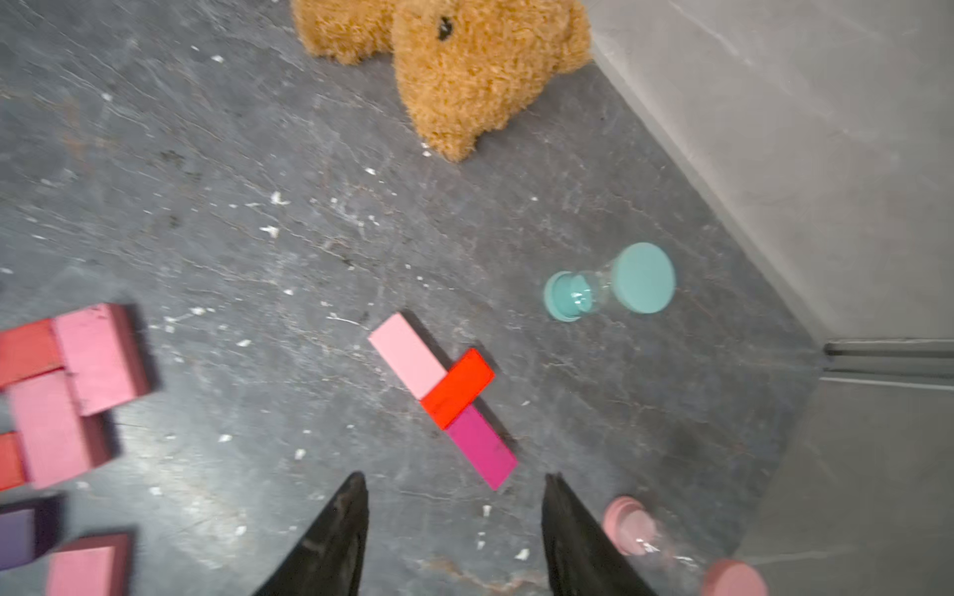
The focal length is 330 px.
How far forward along the approach axis does the pink hourglass @ (634, 526) sit relative to the gripper's fingertips, in cm?
10.9
Could you work out how far sideways the hand needs to shift to line up with the magenta @ (481, 448), in cm? Count right as positive.
+1.5
If the gripper moves 20 centimetres in the direction it points, is it still short of the teal hourglass @ (609, 286), or not? (yes/no)
No.
In the wrist-mounted camera's picture, how far above or below the tool's aim does the pink hourglass @ (634, 526) appear, in cm? Use signs: + is up.
-19.5
Looking at the image, how far left or right of the fingertips is the pink hourglass @ (634, 526), in cm? Positive means right.
+14.5
